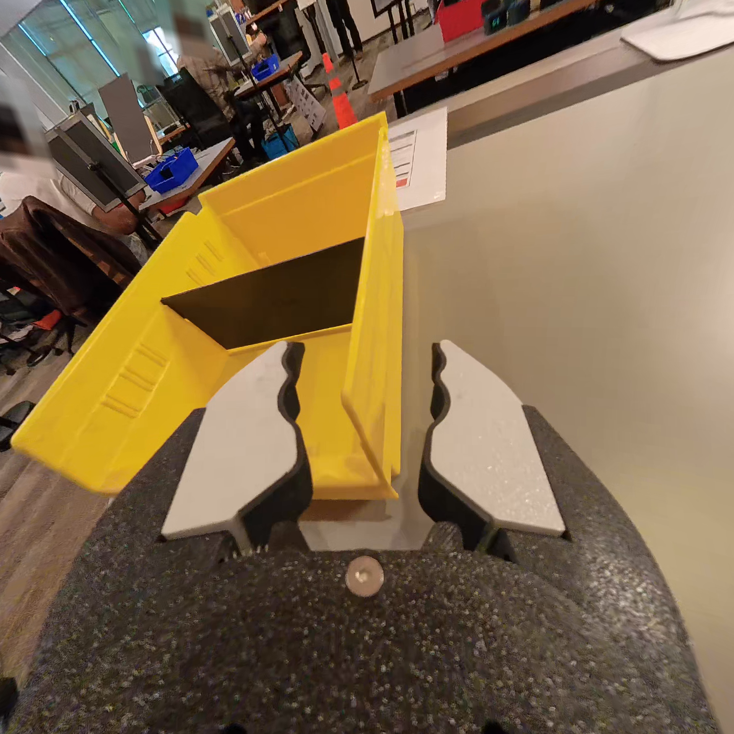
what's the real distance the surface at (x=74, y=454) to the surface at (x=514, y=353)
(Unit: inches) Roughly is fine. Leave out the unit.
11

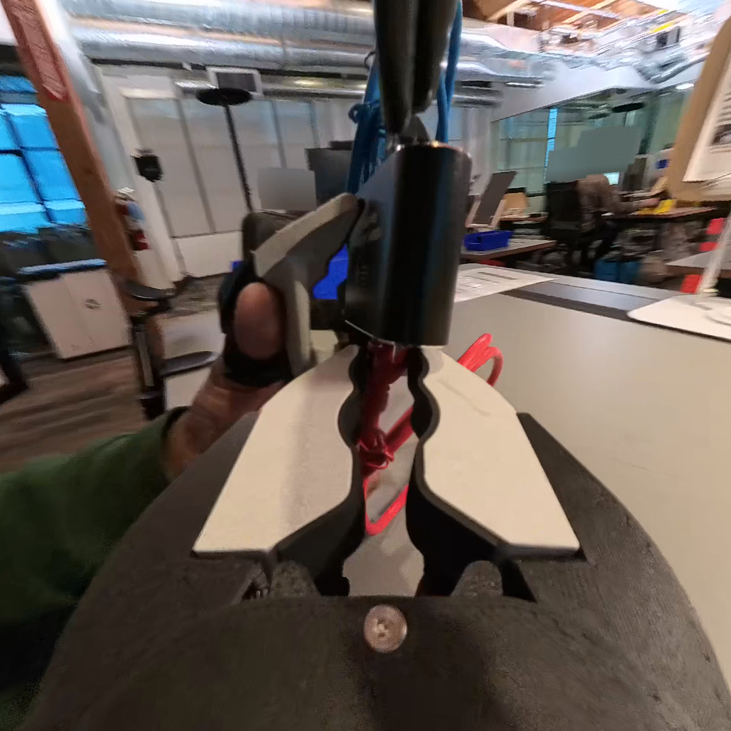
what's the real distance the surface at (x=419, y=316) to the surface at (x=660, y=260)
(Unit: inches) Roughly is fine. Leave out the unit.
221

